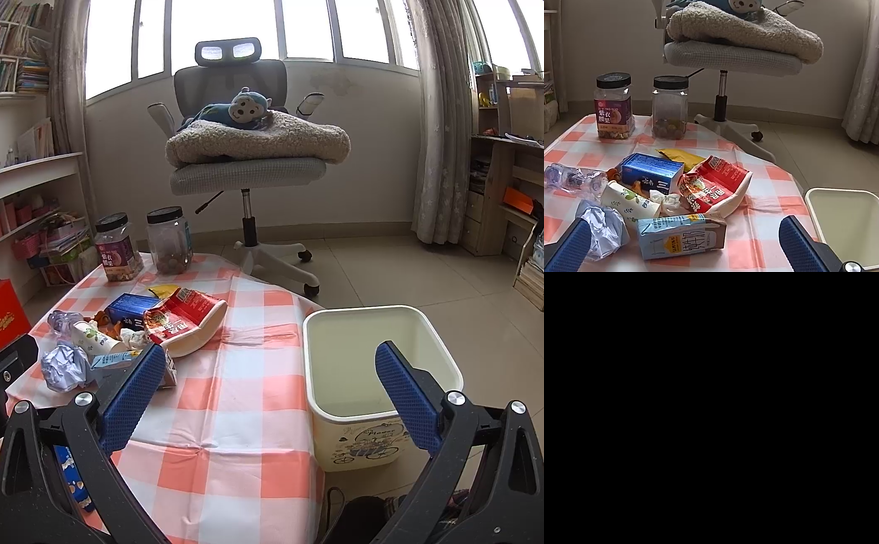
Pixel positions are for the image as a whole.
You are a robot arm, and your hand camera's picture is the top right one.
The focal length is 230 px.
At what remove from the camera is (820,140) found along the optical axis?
140.7cm

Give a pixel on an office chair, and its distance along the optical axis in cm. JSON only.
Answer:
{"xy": [728, 56], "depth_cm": 66.5}

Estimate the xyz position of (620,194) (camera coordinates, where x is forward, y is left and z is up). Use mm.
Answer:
(304, 129, -82)

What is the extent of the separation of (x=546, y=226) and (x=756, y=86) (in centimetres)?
141.2

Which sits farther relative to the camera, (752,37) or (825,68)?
(825,68)

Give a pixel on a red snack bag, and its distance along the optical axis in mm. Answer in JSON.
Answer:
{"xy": [713, 183], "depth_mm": 406}

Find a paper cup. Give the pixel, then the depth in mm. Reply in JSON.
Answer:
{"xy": [630, 204], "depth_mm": 303}

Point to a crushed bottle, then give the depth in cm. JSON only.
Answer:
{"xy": [573, 177], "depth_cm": 32.1}

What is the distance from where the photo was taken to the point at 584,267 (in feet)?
0.81

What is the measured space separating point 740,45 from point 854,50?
1.23m

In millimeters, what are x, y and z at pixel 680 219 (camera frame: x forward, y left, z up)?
(293, 40, -111)

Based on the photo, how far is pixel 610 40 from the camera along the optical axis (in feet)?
4.21

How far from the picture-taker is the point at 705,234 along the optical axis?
300 millimetres

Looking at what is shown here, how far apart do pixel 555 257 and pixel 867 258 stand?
0.63 metres

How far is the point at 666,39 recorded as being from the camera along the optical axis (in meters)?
1.00

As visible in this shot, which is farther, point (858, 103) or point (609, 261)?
point (858, 103)

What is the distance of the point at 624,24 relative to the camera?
1259 millimetres

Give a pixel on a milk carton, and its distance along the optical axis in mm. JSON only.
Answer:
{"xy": [681, 241], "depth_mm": 293}

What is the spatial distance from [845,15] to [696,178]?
5.331ft

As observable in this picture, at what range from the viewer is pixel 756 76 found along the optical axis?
146.5 cm

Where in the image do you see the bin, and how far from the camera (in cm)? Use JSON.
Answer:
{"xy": [853, 227], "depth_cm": 48.6}

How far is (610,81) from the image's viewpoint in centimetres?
53.0

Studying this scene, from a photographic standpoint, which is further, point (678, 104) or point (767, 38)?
point (767, 38)
